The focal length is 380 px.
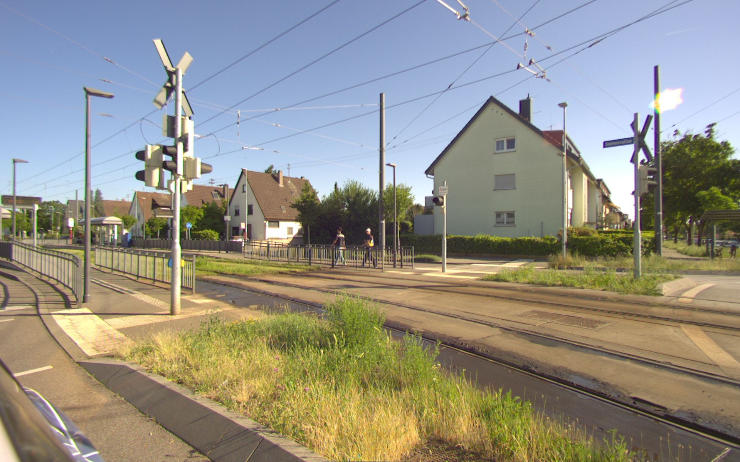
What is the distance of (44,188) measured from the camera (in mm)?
42794

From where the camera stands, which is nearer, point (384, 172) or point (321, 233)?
point (384, 172)

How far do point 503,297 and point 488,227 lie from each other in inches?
862

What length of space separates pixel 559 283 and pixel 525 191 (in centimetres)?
1910

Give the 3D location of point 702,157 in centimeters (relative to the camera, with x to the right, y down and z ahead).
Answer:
(3225, -670, 3672)

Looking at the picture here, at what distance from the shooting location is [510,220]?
95.6ft

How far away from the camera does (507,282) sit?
1168 centimetres

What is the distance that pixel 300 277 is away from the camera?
541 inches

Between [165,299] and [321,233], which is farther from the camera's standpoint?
[321,233]

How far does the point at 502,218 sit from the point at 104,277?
25.5 meters

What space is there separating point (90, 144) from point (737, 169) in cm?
4709

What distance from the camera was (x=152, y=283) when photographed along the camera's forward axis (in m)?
11.6

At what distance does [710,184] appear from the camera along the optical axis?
117ft

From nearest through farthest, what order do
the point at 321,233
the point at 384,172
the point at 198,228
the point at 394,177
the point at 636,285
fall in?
the point at 636,285 → the point at 394,177 → the point at 384,172 → the point at 321,233 → the point at 198,228

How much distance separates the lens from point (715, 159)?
3450 centimetres

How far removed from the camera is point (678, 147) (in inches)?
1537

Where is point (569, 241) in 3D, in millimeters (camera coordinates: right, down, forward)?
(11559, 646, 21631)

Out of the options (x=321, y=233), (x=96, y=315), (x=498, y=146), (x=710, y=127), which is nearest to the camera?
(x=96, y=315)

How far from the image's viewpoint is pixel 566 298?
8.53 m

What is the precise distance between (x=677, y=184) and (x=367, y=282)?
39.4 metres

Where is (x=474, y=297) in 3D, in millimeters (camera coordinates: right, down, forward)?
(2622, 1556, 9121)

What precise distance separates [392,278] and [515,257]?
43.2 feet

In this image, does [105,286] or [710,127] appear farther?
[710,127]
